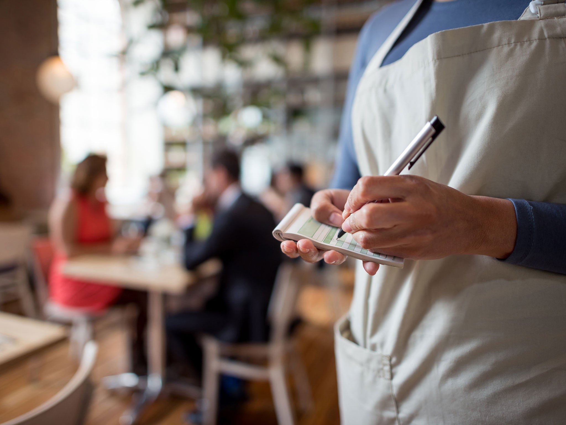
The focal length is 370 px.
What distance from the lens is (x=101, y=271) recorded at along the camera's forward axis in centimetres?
223

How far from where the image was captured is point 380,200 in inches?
21.4

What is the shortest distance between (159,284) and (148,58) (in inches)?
89.5

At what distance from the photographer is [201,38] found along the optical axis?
3.54m

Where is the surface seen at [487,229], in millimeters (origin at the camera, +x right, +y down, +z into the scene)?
(292, 24, 523)

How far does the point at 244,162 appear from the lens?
639cm

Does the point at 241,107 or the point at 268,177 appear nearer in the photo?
the point at 241,107

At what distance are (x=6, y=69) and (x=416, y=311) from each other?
556cm

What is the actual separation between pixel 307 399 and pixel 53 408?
1.93m

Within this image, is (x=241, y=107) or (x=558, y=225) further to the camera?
(x=241, y=107)

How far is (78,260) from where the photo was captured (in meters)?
2.51

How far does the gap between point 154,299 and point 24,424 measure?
1.61 meters

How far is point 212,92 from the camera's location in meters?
3.68

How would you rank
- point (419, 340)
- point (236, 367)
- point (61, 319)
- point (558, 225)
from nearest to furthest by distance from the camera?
point (558, 225) < point (419, 340) < point (236, 367) < point (61, 319)

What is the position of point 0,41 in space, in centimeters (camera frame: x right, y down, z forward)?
(-338, -204, 438)

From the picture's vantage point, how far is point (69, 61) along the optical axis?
215 inches

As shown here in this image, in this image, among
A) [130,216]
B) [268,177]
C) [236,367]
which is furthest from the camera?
[268,177]

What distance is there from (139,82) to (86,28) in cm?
301

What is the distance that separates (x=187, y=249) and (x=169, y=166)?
16.7ft

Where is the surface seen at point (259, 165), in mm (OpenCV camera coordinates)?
(-455, -892, 6984)

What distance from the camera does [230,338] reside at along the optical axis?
205 cm

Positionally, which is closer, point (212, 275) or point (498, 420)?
point (498, 420)

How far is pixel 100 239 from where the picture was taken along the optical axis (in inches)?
112
